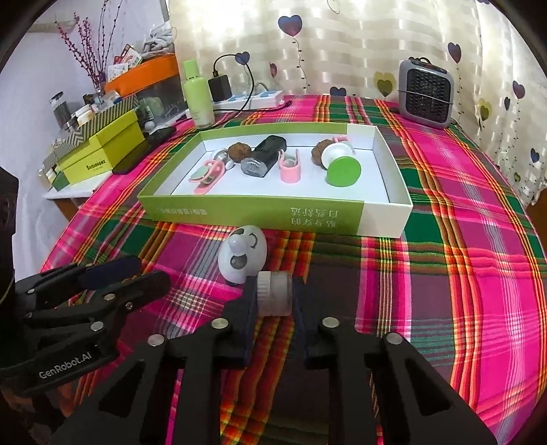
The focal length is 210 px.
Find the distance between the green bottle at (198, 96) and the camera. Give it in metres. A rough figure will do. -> I'd estimate 0.34 metres.
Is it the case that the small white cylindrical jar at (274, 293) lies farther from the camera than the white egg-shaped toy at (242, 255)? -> no
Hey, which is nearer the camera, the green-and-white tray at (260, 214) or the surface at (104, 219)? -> Closer: the green-and-white tray at (260, 214)
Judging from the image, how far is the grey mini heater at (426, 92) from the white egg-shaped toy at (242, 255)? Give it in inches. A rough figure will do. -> Straight line: 17 inches.
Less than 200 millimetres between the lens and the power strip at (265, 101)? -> no
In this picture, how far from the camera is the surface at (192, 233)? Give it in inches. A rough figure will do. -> Close to 7 inches.
